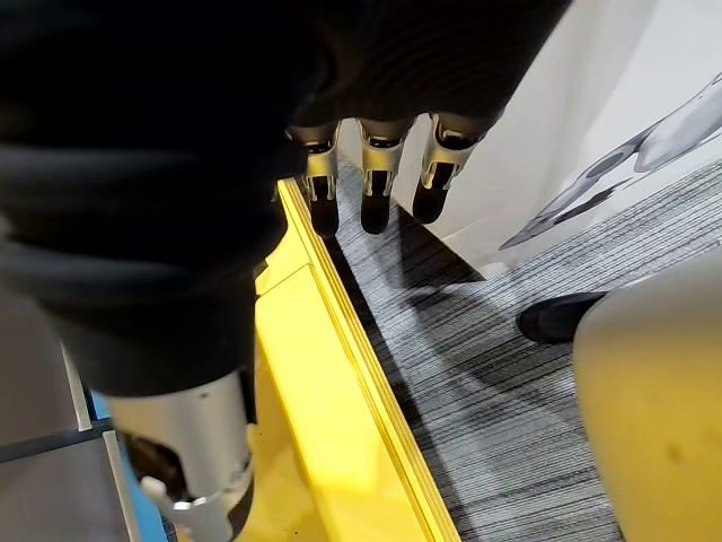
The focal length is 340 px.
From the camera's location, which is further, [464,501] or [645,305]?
[464,501]

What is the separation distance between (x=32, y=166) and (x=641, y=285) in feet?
0.712

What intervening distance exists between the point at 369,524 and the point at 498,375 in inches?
11.15

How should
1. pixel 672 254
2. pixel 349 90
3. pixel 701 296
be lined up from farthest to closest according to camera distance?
pixel 672 254 > pixel 701 296 > pixel 349 90

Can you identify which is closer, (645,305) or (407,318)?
(645,305)

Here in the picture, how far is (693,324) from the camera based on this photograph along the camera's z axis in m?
0.124

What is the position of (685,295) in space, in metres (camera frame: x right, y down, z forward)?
(0.129, 0.005, 0.131)

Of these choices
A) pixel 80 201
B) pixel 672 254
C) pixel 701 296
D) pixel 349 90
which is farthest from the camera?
pixel 672 254

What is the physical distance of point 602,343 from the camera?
0.535 ft

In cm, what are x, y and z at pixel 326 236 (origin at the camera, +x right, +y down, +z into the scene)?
(-1.3, -2.2, 16.2)

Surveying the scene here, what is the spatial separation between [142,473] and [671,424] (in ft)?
0.573

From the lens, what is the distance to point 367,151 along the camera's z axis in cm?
13.0

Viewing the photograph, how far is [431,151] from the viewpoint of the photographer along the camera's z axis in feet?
0.396

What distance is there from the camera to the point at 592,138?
0.645 feet

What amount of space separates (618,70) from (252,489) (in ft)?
0.690

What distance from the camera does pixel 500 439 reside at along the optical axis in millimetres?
504

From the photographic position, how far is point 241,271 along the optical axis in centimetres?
5.5

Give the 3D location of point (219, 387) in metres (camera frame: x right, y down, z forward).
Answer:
(-0.024, 0.019, 0.061)

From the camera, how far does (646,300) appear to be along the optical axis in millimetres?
148

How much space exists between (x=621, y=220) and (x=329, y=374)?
1.419ft

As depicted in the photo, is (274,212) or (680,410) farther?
(680,410)

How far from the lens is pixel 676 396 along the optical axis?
4.97 inches

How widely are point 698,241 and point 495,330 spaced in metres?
0.268
